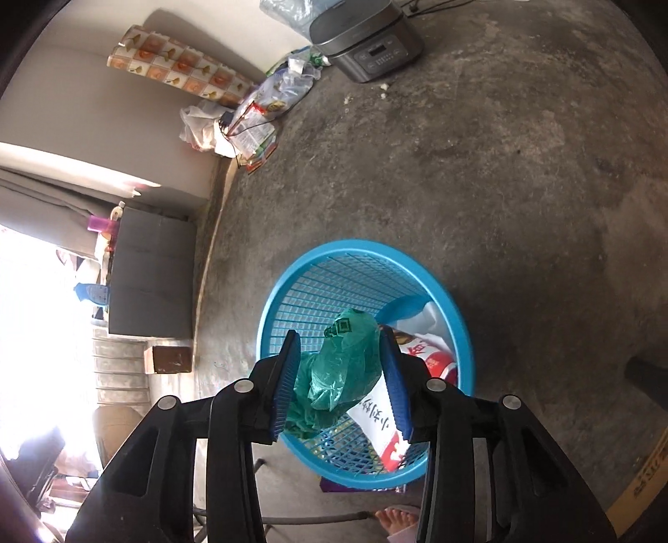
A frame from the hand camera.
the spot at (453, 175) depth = 0.39 metres.
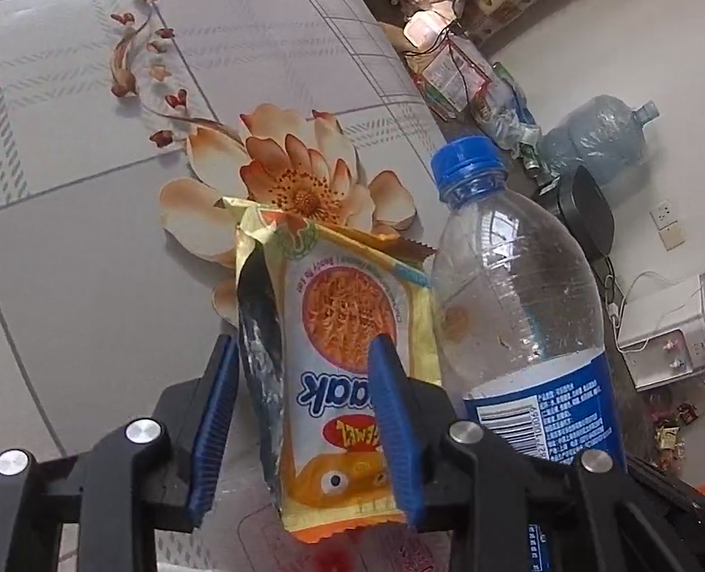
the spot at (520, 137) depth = 1.24 metres.
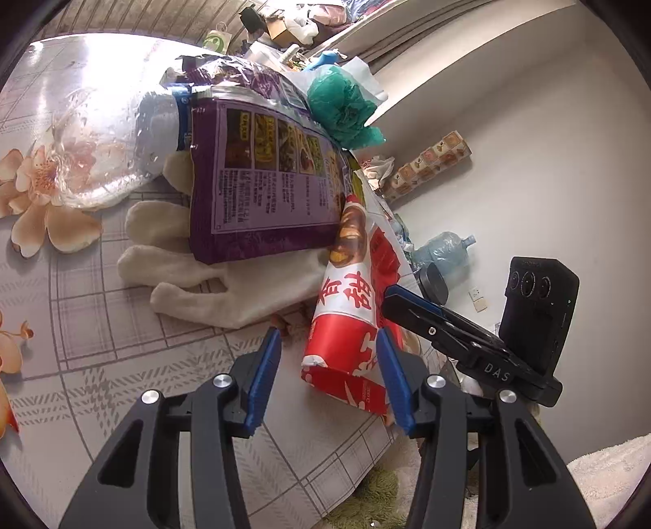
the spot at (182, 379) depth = 0.11 metres.
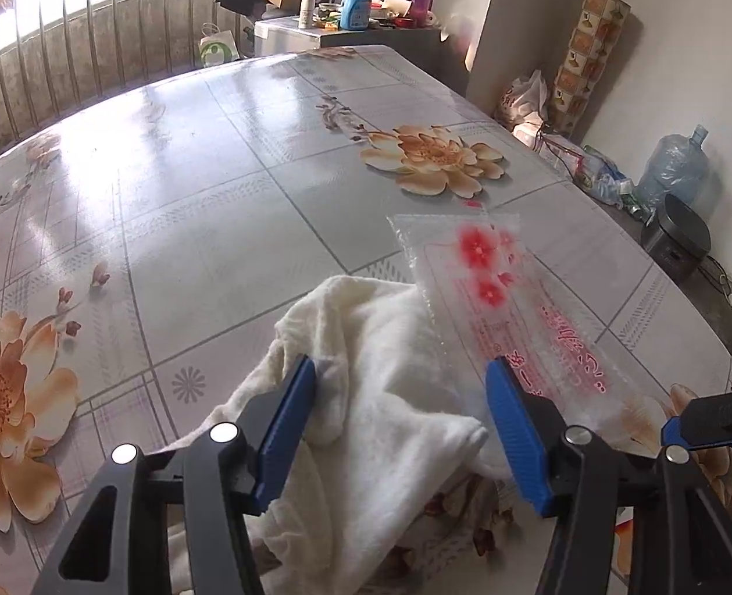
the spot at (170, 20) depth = 1.30 metres.
